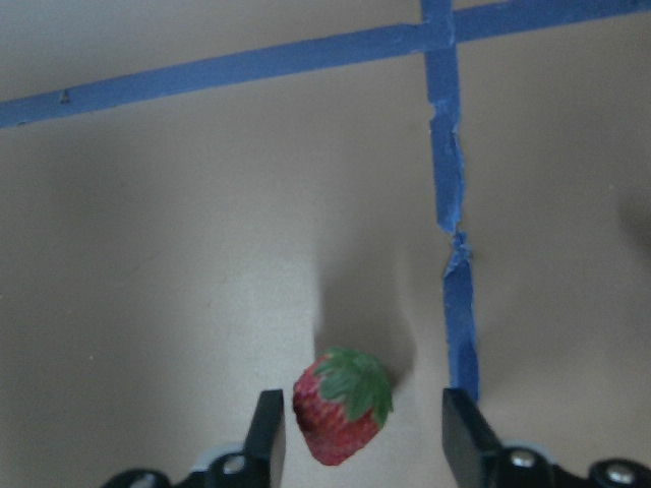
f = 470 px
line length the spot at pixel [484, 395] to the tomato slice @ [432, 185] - Not found
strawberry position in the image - [344, 417]
